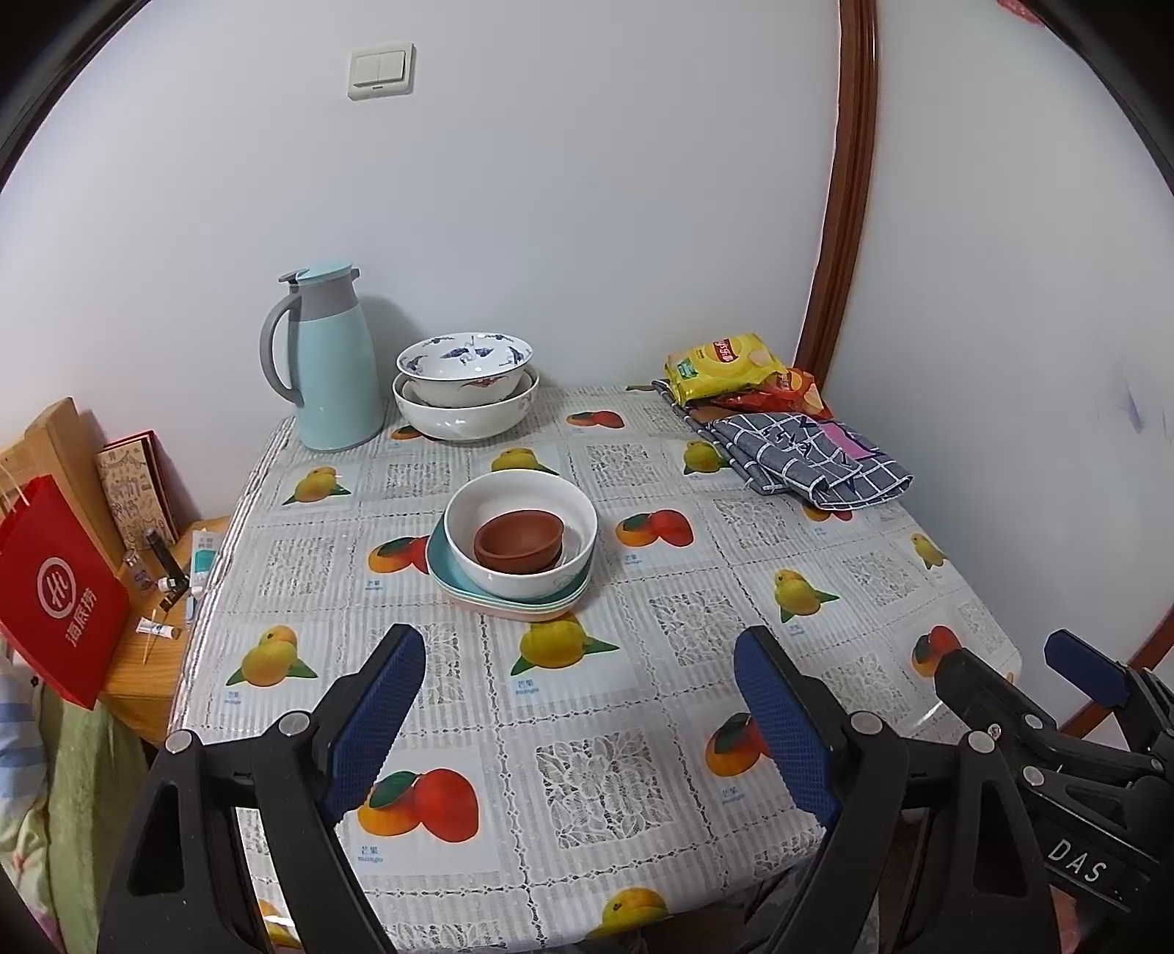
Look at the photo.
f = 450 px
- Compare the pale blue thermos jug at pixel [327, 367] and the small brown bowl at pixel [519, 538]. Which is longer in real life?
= pale blue thermos jug
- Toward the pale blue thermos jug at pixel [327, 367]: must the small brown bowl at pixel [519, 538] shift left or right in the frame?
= left
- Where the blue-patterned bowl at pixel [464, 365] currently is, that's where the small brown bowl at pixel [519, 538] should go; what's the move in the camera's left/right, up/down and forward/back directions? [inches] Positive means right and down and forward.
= [-4.8, -9.3, 10.5]
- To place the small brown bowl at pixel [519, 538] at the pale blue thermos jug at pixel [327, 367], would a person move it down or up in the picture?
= up
